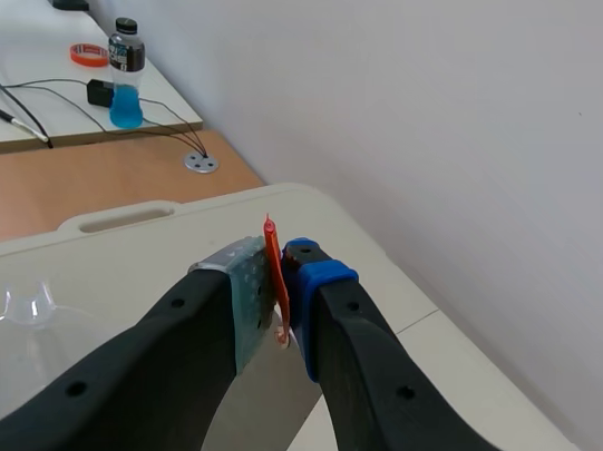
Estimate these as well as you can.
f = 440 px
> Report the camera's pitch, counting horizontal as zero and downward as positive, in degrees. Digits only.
40
